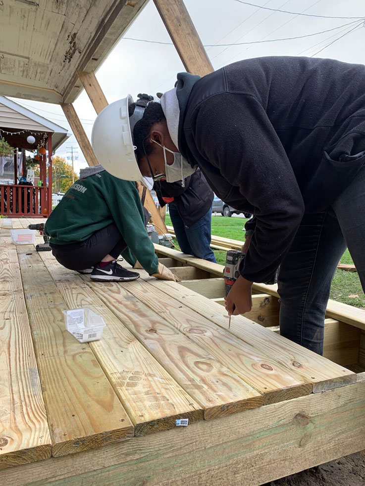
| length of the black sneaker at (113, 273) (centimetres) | 24 |
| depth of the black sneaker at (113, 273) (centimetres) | 261 |
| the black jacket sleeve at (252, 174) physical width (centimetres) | 17 |
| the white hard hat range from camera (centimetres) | 172 |
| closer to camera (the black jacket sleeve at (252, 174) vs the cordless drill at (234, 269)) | black jacket sleeve |
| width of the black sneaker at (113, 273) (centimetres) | 10 |
